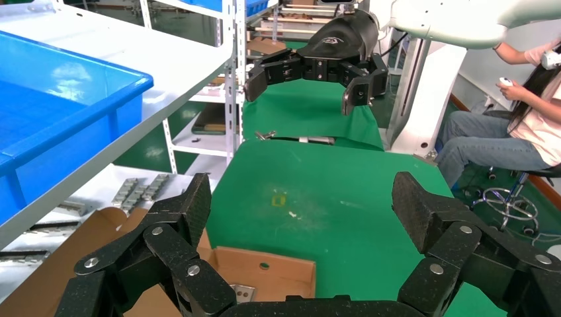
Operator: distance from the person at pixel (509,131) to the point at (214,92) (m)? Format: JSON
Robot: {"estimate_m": 1.551}
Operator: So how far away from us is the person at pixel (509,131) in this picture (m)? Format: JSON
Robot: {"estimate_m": 1.517}
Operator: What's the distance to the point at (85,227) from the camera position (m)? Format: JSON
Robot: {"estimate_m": 0.461}
